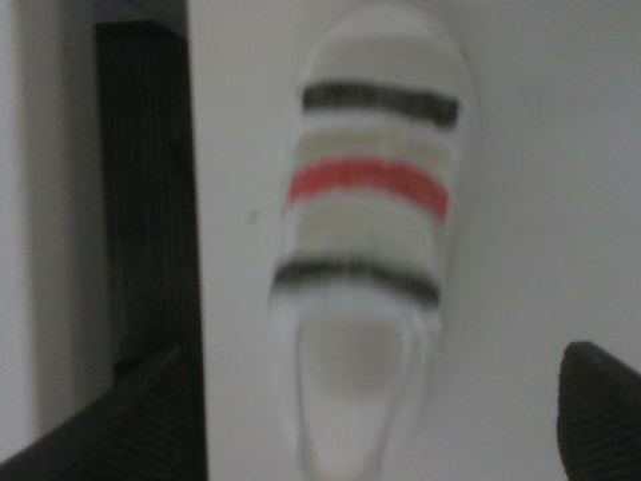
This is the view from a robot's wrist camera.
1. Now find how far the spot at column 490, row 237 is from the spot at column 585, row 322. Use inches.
Somewhere around 1.6in.
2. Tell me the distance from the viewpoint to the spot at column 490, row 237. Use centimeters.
About 19.0cm from the camera.
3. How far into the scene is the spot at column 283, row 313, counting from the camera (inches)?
6.4in or so.
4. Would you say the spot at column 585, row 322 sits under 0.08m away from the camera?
No
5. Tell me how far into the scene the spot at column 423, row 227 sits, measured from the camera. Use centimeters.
Maybe 15.9cm.
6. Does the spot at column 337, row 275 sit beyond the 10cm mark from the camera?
Yes
